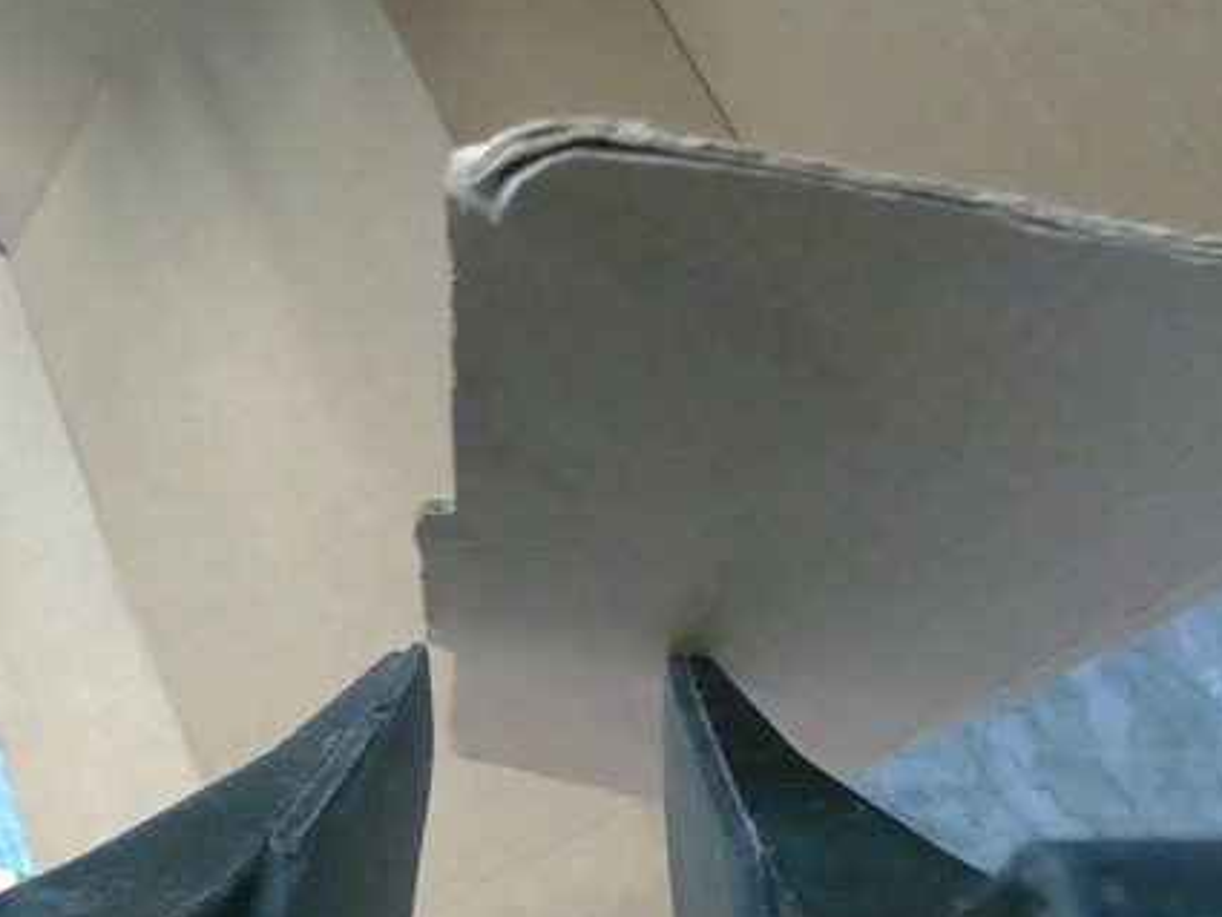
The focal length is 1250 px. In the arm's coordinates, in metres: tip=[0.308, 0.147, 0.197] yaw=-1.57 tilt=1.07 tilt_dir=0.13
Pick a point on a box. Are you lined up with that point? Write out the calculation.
Box: at (846, 421)
Going straight down, the gripper lands at: (549, 688)
Gap right in the image ≈ 0.037 m
Gap up in the image ≈ 0.017 m
Image right, in the arm's axes = (cos(yaw), sin(yaw)) = (cos(-1.57), sin(-1.57)) = (0.001, -1.000)
Image up, in the arm's axes = (-sin(yaw), cos(yaw)) = (1.000, 0.001)
Move = gap right × image right + gap up × image up = 0.037 × (0.001, -1.000) + 0.017 × (1.000, 0.001) = (0.017, -0.037) m
Goal = tip + move = (0.308, 0.147) + (0.017, -0.037) = (0.325, 0.110) m
Distance to move = √(0.017² + (-0.037)²) = 0.041 m
Lined up (within 0.02 m)? 0.041 ≥ 0.02, so no
